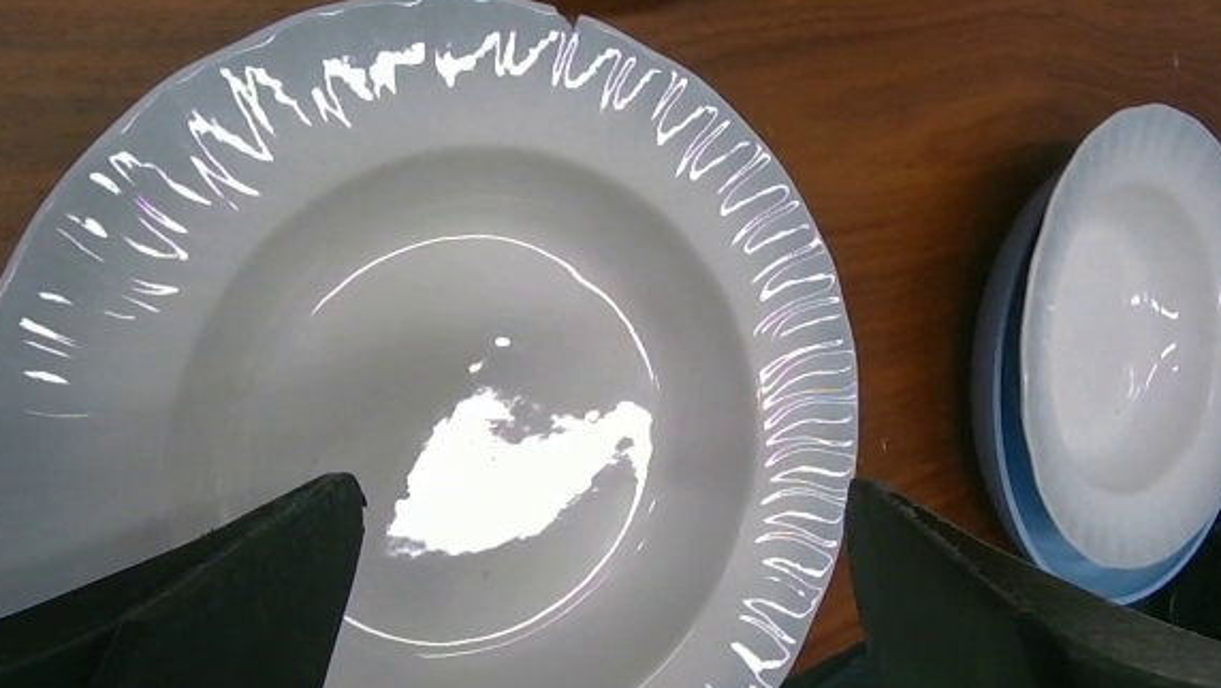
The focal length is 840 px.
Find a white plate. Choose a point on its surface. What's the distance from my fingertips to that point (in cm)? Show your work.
Where the fingertips would meet: pixel (601, 495), depth ≈ 14.8 cm
White plate: pixel (1149, 302), depth ≈ 36.5 cm
Ahead = object depth - fingertip depth = 36.5 - 14.8 = 21.7 cm
Right of the fingertips ≈ 23.0 cm
Down from the fingertips ≈ -4.9 cm
Total distance = √(ahead² + right² + down²) = √(21.7² + 23.0² + (-4.9)²) = 32.0 cm
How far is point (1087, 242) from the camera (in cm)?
34.1
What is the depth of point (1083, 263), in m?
0.341
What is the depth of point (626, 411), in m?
0.239
